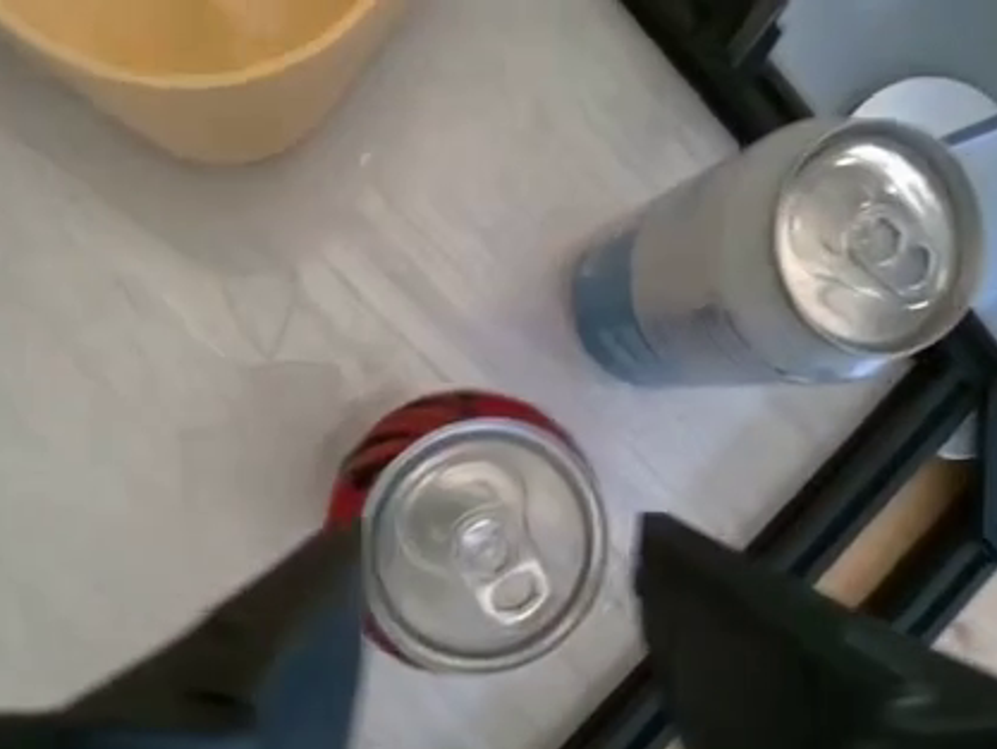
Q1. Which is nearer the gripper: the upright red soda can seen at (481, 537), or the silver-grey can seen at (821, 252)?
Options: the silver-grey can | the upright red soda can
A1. the upright red soda can

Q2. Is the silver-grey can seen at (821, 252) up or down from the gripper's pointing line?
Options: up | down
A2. up

